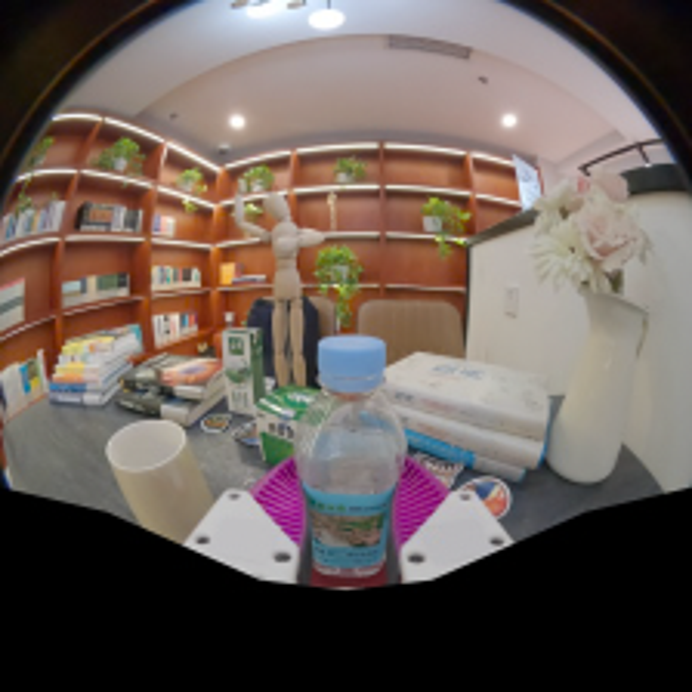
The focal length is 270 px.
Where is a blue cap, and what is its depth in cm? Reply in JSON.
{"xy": [353, 366], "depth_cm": 10.6}
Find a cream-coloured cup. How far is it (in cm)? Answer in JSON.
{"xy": [156, 477], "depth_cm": 13.3}
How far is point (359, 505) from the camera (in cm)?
11.0
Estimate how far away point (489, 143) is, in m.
1.685
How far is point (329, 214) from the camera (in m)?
2.233
